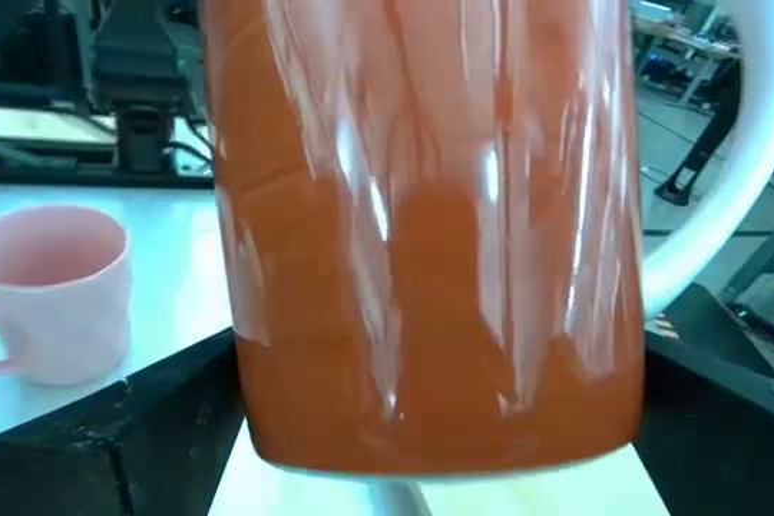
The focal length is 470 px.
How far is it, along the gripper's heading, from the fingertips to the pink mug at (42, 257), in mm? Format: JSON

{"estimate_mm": 184}

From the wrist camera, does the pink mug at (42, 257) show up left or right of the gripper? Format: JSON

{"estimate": "left"}

